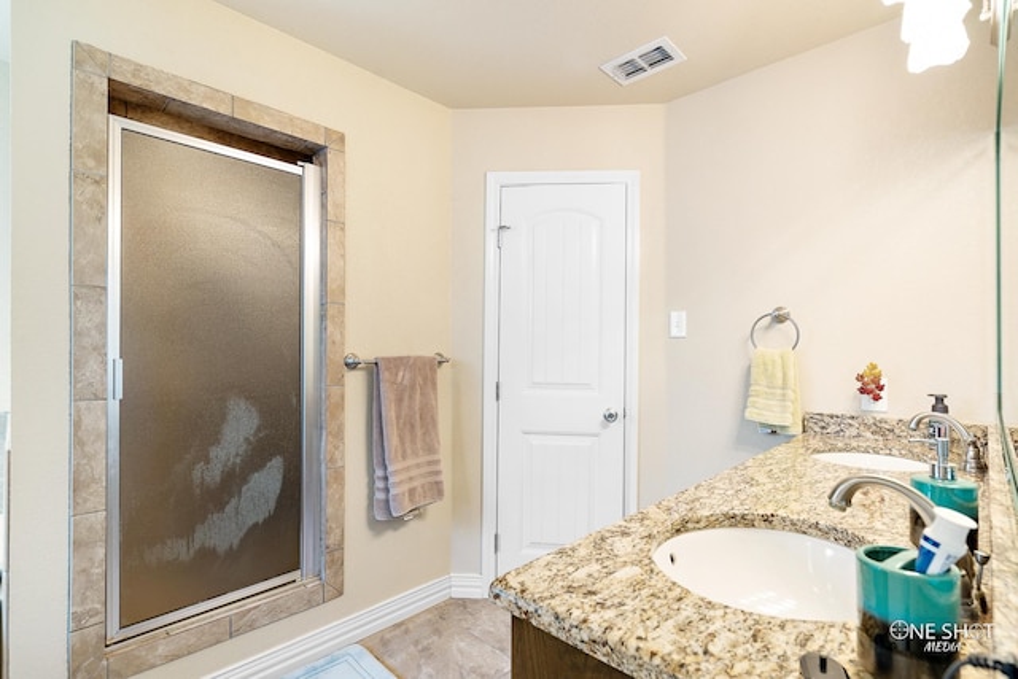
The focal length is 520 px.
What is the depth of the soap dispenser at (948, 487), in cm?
76.3
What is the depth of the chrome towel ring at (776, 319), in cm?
199.7
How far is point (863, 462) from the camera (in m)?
1.510
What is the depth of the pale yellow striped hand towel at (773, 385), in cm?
190.5
